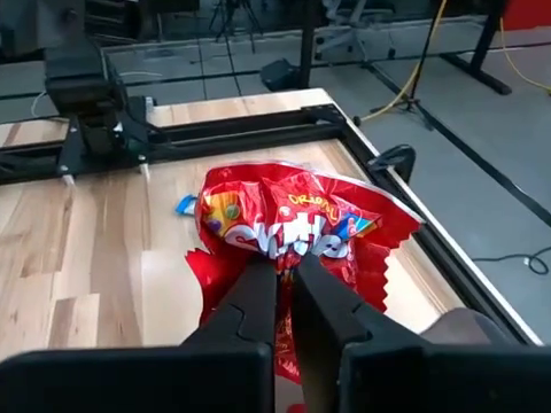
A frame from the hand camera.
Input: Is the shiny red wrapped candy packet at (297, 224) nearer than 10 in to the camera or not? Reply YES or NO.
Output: YES
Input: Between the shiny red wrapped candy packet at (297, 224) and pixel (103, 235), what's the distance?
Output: 15.6 in
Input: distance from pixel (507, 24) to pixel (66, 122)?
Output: 161.1 in
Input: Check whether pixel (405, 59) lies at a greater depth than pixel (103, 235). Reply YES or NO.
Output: YES
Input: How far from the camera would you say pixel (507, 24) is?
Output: 138.1 in
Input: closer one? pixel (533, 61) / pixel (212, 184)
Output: pixel (212, 184)
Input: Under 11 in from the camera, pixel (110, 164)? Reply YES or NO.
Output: NO
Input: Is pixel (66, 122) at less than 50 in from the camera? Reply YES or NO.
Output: YES
